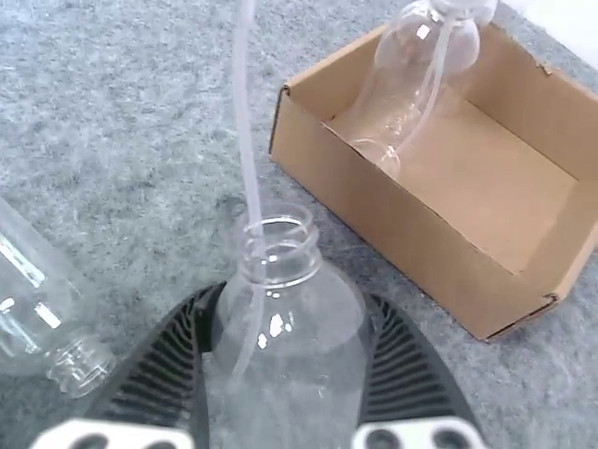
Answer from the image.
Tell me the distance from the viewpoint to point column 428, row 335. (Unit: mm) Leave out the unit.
212

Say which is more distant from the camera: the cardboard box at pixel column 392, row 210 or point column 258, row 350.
cardboard box at pixel column 392, row 210

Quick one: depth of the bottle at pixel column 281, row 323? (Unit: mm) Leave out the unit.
109

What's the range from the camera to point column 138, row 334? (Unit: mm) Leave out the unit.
183

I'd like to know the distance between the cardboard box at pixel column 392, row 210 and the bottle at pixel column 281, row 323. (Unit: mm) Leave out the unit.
112

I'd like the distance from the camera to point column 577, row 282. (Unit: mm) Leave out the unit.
246

